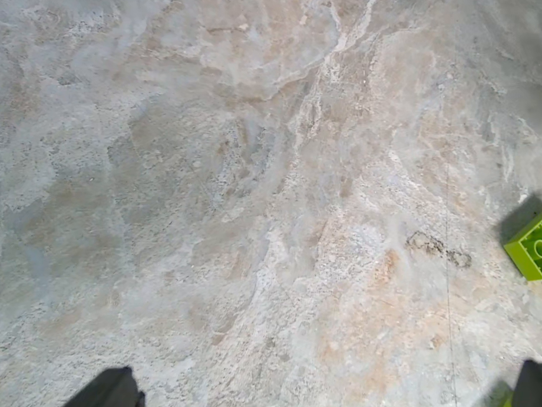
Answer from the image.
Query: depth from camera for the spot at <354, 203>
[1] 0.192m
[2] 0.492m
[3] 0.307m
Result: [3] 0.307m
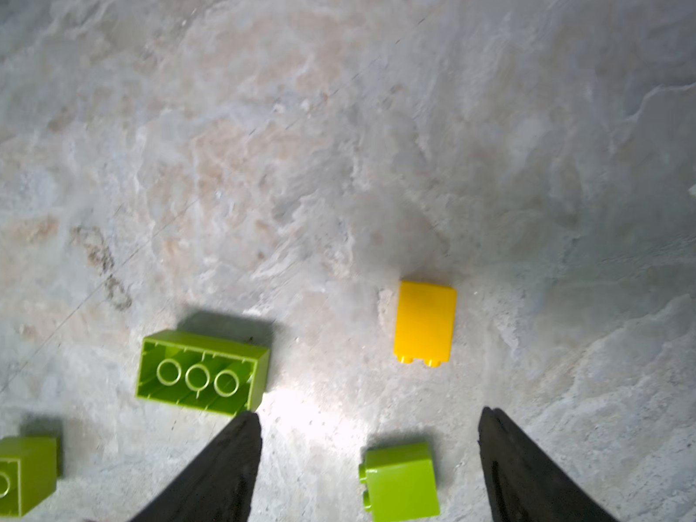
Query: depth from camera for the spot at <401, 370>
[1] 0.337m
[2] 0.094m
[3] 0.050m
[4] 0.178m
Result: [4] 0.178m
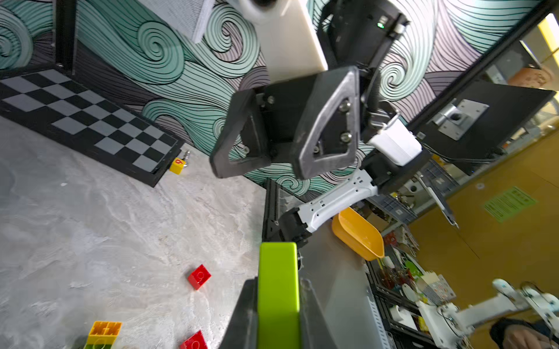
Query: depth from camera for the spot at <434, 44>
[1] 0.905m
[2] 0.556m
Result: [2] 0.556m
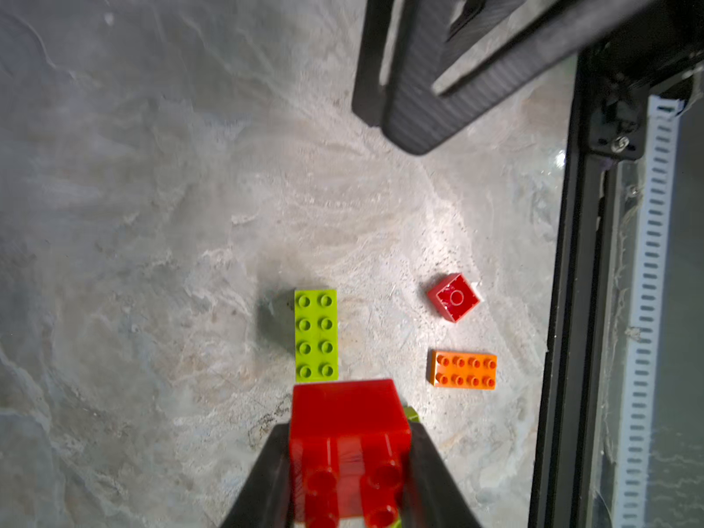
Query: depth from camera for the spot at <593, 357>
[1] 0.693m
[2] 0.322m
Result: [2] 0.322m
